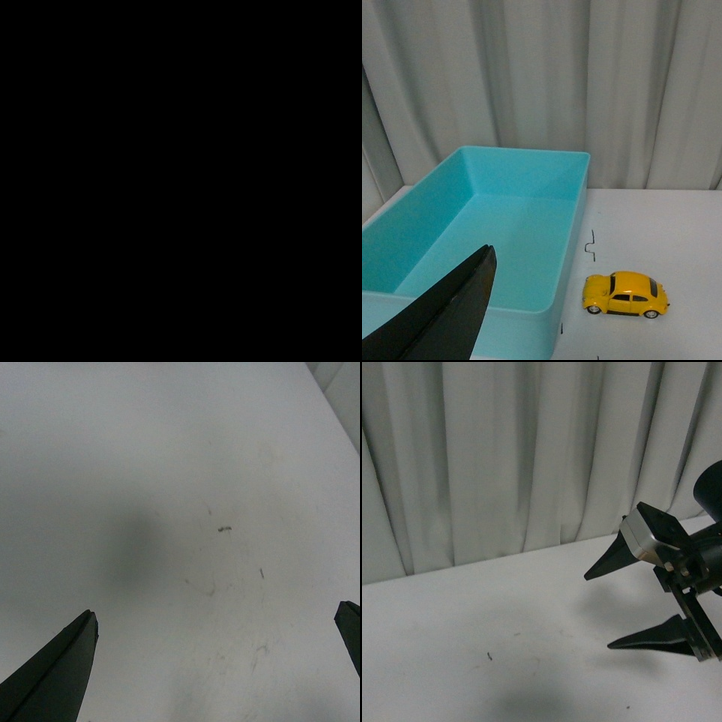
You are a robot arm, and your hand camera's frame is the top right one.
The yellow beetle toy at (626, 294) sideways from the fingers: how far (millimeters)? 41 to the right
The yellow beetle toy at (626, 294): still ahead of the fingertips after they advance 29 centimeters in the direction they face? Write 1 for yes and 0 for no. 0
